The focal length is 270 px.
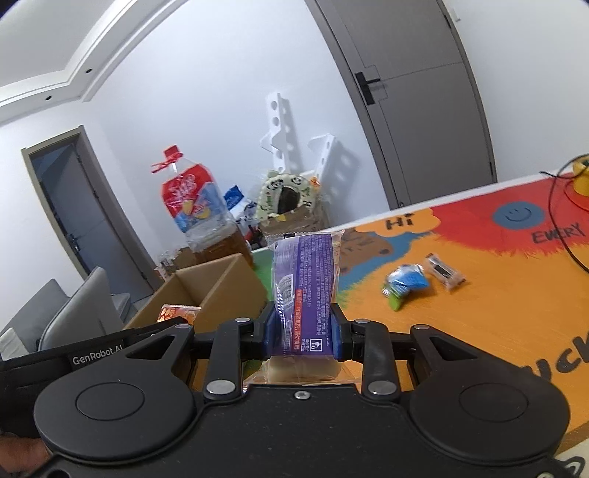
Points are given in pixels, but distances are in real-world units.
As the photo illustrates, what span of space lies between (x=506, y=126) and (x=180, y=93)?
7.664 ft

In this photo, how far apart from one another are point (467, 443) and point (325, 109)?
6.333ft

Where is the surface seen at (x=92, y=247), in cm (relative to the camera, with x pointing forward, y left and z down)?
(248.1, 240.1, 5.4)

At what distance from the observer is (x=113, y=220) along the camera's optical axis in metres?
2.414

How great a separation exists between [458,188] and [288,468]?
210.5 centimetres

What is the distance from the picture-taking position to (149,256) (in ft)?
8.727

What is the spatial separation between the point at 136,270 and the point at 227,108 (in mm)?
2005

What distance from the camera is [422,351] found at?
0.243ft

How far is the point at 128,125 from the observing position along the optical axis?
80.98 inches

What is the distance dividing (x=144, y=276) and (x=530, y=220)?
322.8cm

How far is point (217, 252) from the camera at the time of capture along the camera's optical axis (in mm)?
525

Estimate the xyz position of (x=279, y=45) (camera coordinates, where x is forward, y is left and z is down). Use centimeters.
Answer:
(153.2, 15.8, -135.1)

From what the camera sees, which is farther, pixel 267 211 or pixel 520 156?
pixel 267 211

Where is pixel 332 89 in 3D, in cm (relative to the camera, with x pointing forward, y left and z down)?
(163.3, -20.1, -102.8)

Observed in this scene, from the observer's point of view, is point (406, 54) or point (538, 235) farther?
point (406, 54)

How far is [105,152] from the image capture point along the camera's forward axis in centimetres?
223.1

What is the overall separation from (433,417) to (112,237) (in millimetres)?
3199

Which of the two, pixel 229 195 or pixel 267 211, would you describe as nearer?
pixel 267 211

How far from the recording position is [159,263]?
260.7 centimetres

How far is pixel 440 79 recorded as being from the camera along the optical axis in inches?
55.46

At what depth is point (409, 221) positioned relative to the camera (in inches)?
18.55

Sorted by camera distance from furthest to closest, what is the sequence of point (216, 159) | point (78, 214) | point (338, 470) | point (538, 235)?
point (78, 214), point (216, 159), point (538, 235), point (338, 470)

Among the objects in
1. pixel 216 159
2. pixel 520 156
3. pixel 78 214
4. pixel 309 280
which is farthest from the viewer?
pixel 78 214
